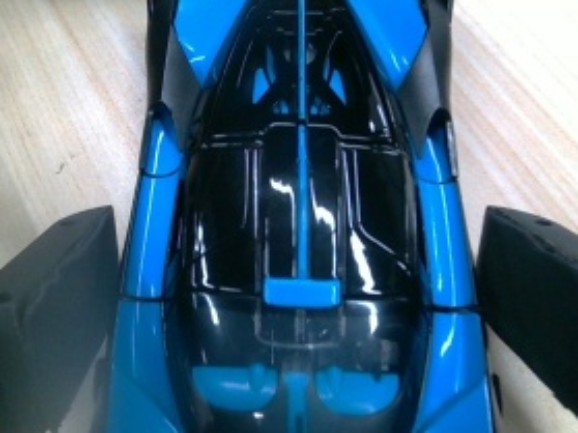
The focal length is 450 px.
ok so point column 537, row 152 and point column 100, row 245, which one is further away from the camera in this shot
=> point column 537, row 152
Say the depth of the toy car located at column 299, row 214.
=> approximately 68 mm
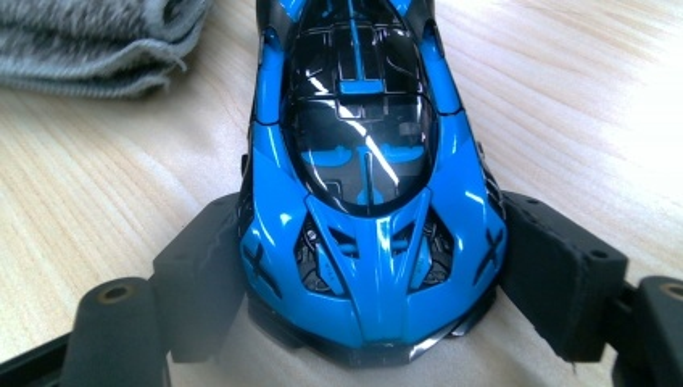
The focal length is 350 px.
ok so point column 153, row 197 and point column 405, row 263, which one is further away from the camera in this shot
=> point column 153, row 197
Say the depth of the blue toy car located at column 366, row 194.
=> approximately 83 mm
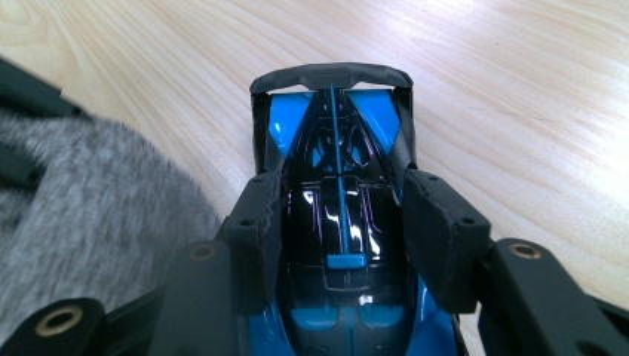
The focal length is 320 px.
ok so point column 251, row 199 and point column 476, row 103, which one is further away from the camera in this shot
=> point column 476, row 103
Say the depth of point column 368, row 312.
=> approximately 95 mm
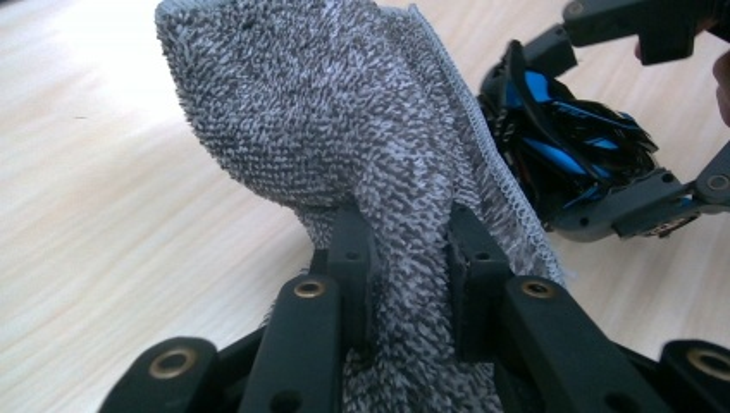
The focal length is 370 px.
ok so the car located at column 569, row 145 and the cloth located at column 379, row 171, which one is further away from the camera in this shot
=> the car
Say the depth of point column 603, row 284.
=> approximately 226 mm
